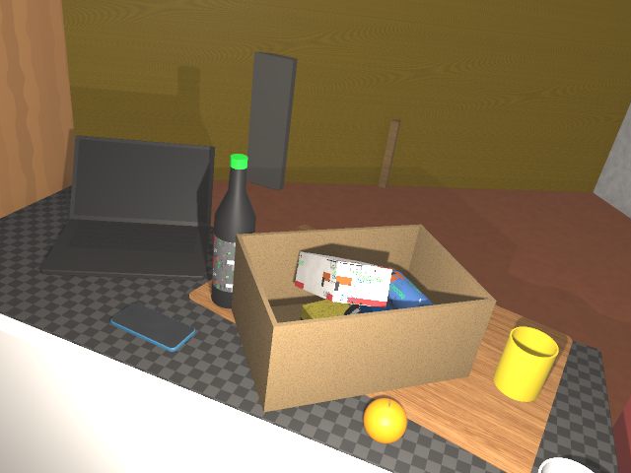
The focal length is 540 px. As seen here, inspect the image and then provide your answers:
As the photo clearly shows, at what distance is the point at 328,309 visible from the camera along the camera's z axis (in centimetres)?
101.9

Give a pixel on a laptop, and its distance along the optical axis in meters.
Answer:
[136,211], 1.264 meters

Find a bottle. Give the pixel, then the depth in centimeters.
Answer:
(227, 229), 95.8 centimeters

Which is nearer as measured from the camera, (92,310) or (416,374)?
(416,374)

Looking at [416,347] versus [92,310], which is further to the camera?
[92,310]

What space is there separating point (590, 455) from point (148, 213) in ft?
3.327

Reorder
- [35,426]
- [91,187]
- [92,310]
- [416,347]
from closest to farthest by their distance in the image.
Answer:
1. [35,426]
2. [416,347]
3. [92,310]
4. [91,187]

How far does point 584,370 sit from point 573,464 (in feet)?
1.219

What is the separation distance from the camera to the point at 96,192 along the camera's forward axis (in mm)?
1251

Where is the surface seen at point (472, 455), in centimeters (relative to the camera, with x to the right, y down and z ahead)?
(24.0, 33.5, 81.4)

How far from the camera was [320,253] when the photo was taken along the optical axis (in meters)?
1.034

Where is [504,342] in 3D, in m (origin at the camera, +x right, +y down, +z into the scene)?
(0.376, 0.211, 1.062)

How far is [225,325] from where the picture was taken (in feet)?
3.291

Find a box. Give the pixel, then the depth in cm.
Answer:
(343, 280), 84.5 cm

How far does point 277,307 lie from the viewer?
1.061 m

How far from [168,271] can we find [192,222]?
205 mm

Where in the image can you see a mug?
(524, 368)

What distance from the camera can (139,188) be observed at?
1.267 m

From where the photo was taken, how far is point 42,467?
2.235ft

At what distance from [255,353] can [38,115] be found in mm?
810

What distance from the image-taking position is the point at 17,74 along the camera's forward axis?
3.802 feet
